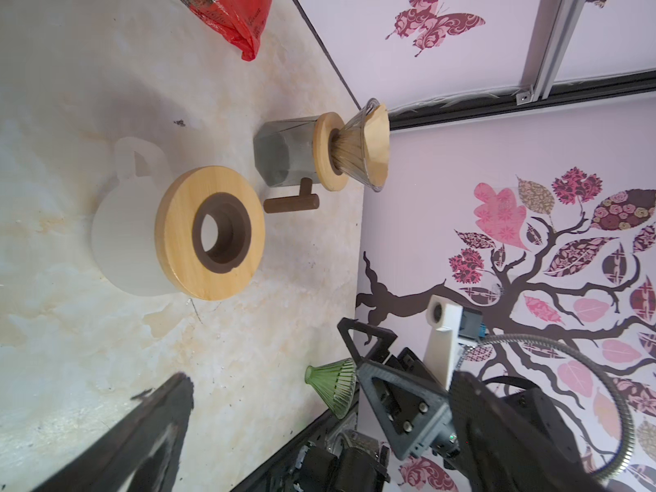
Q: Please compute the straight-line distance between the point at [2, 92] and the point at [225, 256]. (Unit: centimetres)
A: Somewhere around 17.4 centimetres.
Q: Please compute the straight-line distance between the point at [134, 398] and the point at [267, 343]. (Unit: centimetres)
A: Somewhere around 19.5 centimetres.
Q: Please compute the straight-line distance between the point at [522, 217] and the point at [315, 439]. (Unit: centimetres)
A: Somewhere around 66.2 centimetres.
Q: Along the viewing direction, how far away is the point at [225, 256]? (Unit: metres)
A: It's 0.230 metres away.
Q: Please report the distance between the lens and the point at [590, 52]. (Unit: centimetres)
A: 56.4 centimetres, roughly.
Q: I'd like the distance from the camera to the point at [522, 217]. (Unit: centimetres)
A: Around 68.2 centimetres.
